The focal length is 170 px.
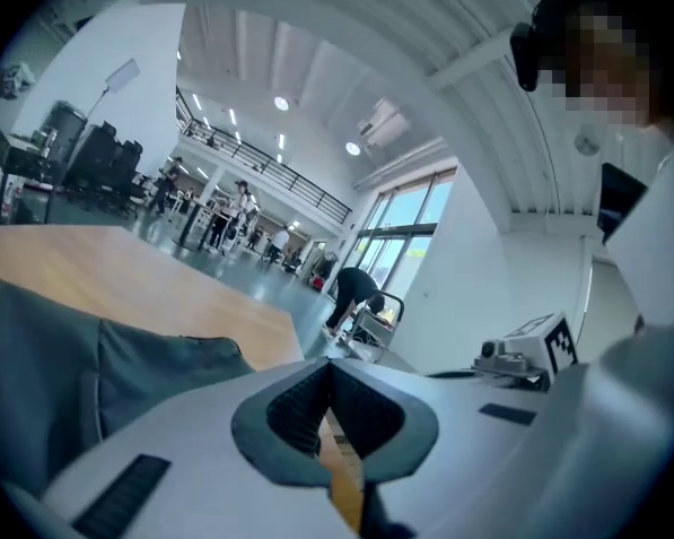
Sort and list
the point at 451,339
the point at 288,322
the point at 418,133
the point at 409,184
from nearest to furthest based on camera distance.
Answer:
the point at 288,322, the point at 451,339, the point at 418,133, the point at 409,184

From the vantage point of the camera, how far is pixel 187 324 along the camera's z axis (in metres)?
0.34

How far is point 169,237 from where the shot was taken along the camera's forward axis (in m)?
2.15

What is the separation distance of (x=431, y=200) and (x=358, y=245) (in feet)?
8.88

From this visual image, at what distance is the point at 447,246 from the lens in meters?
2.56

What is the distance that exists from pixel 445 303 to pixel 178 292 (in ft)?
9.03

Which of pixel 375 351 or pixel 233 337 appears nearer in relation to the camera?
pixel 233 337

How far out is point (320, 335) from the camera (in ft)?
7.39

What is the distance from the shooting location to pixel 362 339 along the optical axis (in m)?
2.44

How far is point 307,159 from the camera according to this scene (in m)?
5.49

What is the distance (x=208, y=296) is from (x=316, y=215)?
18.491 feet

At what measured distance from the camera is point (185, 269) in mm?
594

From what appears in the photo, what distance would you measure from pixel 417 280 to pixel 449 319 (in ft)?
3.02

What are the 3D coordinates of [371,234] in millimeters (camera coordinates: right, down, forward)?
(1104, -1103, 5261)

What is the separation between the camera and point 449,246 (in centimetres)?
252.2

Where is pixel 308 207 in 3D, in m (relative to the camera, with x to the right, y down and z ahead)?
(-0.969, -2.176, 5.686)

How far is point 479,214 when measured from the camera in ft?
7.34

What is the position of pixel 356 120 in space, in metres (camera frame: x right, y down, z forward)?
(0.643, -4.554, 4.240)

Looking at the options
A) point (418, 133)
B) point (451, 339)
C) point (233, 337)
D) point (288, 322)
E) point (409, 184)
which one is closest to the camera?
point (233, 337)

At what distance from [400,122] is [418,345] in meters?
5.17

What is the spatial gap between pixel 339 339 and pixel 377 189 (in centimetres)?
525.2

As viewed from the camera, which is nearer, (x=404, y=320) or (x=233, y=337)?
(x=233, y=337)

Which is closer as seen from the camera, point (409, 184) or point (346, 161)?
point (409, 184)
